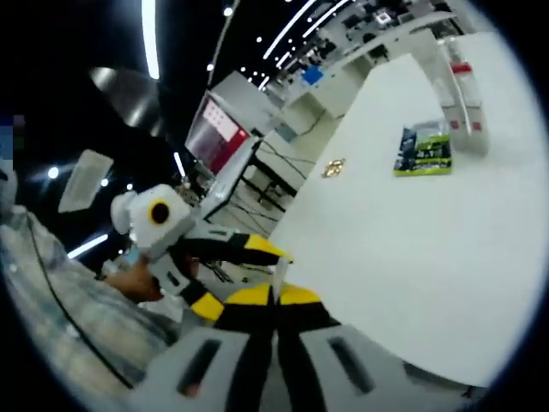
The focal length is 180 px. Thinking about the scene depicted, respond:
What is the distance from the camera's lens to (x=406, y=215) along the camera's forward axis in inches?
8.28

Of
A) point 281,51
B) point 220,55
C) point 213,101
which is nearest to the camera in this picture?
point 213,101

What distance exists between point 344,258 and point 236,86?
4.752 meters

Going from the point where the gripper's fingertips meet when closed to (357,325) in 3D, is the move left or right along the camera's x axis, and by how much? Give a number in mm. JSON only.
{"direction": "right", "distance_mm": 91}

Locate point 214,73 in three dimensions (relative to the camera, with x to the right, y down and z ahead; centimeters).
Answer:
(-143.5, -314.5, 328.3)

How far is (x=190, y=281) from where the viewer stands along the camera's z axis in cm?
14.1

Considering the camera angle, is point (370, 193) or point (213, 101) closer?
point (370, 193)

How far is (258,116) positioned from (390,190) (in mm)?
4346

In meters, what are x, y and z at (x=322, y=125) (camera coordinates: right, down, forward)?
(0.878, -1.445, 2.984)

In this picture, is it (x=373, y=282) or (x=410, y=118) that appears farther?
(x=410, y=118)

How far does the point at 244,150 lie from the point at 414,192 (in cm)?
47.5

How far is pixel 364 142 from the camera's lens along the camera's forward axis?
40.4 centimetres

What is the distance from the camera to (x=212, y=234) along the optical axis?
0.610 feet

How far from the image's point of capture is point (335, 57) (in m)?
2.940

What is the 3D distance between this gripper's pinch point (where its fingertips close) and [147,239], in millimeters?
139

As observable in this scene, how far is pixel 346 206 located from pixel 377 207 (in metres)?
0.071

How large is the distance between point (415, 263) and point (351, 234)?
0.128 metres

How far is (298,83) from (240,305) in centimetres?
360.5

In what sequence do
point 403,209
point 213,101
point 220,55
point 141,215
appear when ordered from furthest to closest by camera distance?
point 220,55, point 213,101, point 403,209, point 141,215

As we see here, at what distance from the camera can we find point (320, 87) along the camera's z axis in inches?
89.08

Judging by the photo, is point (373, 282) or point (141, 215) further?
point (373, 282)

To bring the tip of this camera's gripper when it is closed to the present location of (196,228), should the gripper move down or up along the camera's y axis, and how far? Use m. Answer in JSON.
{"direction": "up", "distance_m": 0.027}

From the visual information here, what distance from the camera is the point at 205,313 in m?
0.116

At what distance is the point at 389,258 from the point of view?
0.645 ft

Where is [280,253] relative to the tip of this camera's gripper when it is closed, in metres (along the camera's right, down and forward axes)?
(-0.007, -0.010, 0.034)

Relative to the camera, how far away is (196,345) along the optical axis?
4.5 cm

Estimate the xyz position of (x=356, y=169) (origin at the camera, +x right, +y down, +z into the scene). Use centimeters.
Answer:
(18.4, -8.0, 37.1)
